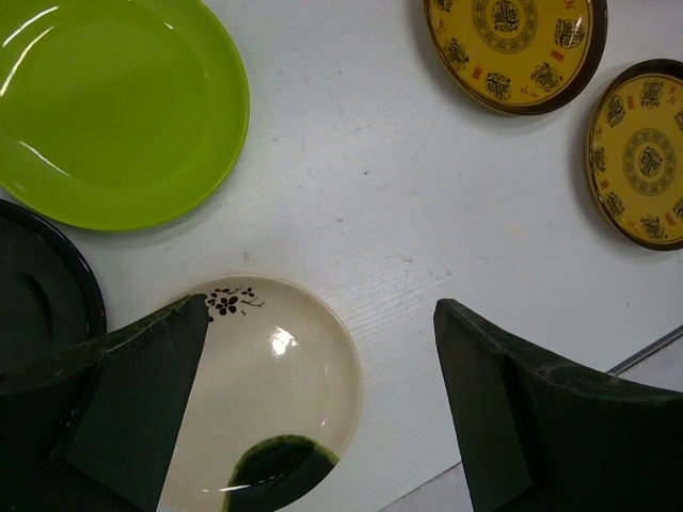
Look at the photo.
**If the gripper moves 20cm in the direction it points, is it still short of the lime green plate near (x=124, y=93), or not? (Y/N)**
N

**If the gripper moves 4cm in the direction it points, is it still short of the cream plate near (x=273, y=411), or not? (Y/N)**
N

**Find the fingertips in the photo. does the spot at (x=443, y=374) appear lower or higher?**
Lower

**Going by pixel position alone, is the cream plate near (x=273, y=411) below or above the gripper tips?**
Below

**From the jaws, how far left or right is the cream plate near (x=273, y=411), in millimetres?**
Left by 34mm

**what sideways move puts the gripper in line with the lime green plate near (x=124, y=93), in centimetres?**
Left by 11.9cm

